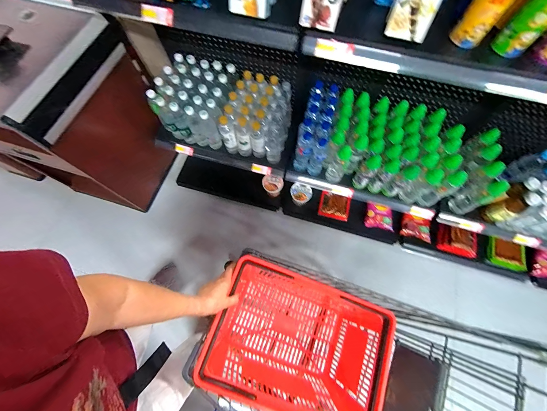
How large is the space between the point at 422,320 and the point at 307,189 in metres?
0.782

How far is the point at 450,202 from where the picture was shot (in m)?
1.007

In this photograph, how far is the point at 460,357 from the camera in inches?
23.11

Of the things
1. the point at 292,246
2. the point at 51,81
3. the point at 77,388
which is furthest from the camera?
the point at 292,246

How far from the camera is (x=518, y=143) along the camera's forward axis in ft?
3.095

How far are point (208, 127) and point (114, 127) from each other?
0.479m

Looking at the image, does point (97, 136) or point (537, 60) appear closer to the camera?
point (537, 60)

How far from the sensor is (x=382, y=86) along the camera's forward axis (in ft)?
3.065

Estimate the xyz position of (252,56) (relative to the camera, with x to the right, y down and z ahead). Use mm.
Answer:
(-92, -656, 1015)

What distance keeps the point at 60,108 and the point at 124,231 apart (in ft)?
2.654

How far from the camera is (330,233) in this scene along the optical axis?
4.583ft

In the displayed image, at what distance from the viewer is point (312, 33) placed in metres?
0.598

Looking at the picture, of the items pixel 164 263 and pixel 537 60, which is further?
pixel 164 263

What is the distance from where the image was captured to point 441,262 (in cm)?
128.3

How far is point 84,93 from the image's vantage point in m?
0.922

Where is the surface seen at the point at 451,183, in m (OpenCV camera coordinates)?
(0.657, -0.082, 0.854)

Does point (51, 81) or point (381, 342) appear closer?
point (381, 342)

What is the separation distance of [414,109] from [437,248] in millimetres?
766

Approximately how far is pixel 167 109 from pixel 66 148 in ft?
1.702

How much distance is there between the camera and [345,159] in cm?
92.1

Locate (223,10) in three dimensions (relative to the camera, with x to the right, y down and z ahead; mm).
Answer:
(-137, -535, 634)

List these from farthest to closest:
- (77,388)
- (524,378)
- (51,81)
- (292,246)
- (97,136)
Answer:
(292,246)
(97,136)
(51,81)
(524,378)
(77,388)

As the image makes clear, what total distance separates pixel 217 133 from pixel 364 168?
678mm
